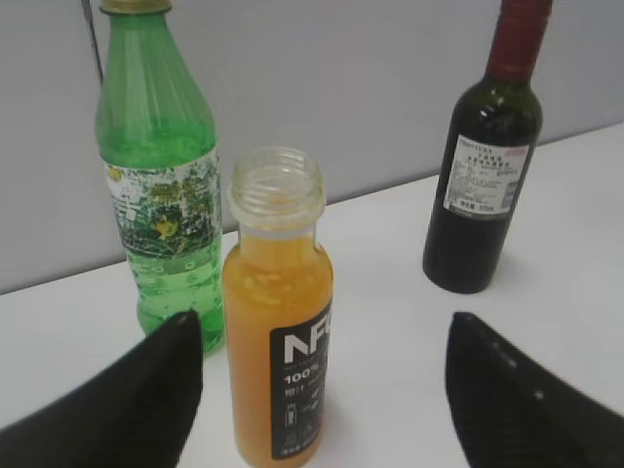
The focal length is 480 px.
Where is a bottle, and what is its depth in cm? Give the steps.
Pixel: (497, 114)
Edges: (450, 129), (530, 155)
Apparent span = √((530 − 450)² + (155 − 129)²) = 84 px
True span ≈ 5.8 cm
Depth = focal length × true span / apparent span = 480 × 5.8 / 84 = 33.1 cm
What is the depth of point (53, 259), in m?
0.38
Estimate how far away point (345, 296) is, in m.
0.37
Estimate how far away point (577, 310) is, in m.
0.39
